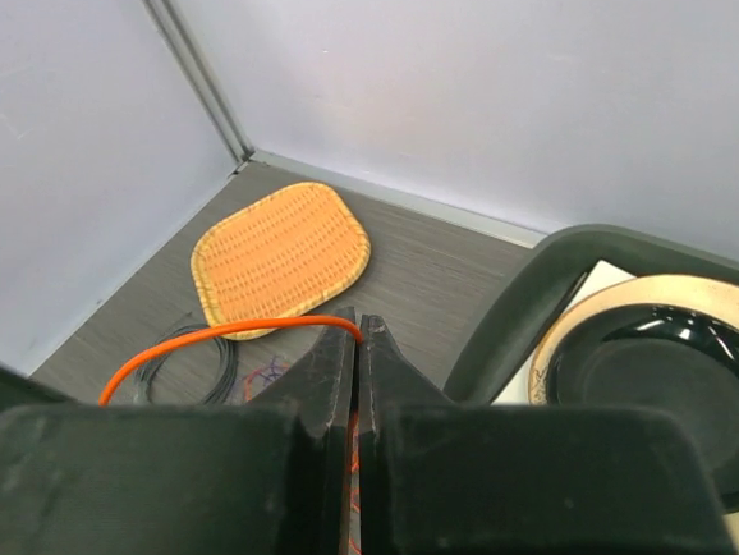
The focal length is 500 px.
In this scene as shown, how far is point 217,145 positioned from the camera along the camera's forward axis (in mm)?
767

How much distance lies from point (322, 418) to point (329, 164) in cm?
64.8

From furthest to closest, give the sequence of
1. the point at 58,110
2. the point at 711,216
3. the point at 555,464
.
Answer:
1. the point at 58,110
2. the point at 711,216
3. the point at 555,464

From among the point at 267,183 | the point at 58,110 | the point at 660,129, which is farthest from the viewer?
the point at 267,183

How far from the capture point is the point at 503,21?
0.388 m

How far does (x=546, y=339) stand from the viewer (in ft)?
1.272

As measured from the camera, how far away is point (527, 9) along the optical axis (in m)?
0.370

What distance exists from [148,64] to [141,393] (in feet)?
1.378

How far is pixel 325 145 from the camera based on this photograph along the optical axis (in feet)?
2.183

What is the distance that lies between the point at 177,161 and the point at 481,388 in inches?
21.53

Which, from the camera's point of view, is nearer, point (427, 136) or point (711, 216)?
point (711, 216)

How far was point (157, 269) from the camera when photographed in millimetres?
651

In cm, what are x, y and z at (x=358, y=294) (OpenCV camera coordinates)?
(-1.2, 1.8, 54.1)

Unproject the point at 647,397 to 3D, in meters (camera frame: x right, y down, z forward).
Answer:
(0.194, 0.083, 0.349)

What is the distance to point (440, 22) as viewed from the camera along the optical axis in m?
0.421

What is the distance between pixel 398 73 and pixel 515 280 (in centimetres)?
23.6

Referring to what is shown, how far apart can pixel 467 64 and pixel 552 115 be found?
8.7 cm

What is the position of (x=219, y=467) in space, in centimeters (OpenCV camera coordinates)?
(-1.0, 1.2, 3.2)

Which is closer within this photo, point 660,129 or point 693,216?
point 660,129

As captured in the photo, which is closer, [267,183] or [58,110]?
[58,110]

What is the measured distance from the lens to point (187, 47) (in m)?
0.658

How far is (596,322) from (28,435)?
1.314ft

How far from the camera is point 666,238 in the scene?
0.452m
